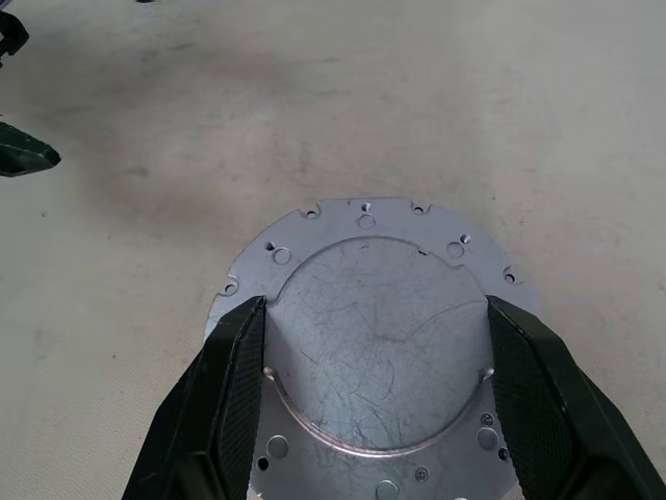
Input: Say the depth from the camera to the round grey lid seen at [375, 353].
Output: 0.096 m
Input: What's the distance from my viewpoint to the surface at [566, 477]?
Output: 0.064 m
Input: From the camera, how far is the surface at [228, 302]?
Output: 0.105 m
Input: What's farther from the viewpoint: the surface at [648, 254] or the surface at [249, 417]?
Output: the surface at [648, 254]
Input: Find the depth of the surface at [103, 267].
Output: 0.156 m
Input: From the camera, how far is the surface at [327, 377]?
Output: 0.095 m
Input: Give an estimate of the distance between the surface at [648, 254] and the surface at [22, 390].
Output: 0.216 m
